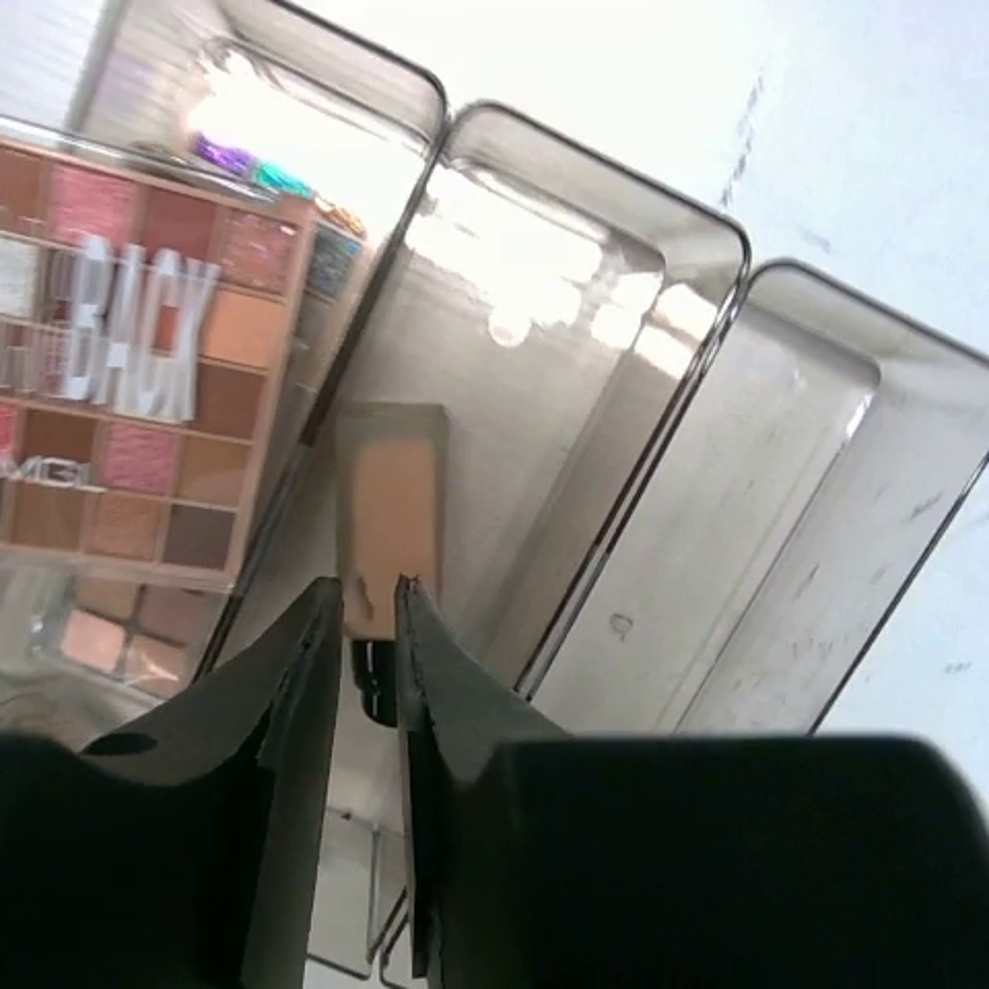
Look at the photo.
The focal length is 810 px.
Question: Sharing only one half of the picture, right or left, which half would mostly show the box at (814, 495)? Format: JSON
Answer: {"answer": "right"}

Question: Which side of the multicolour eyeshadow palette do I put my fingers on to slide it closer to the gripper, right or left, in the camera view? Format: JSON
Answer: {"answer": "left"}

Question: The multicolour eyeshadow palette gets reached by a sideways scan starting at the image centre if the scan goes which way, left or right? Format: JSON
Answer: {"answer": "left"}

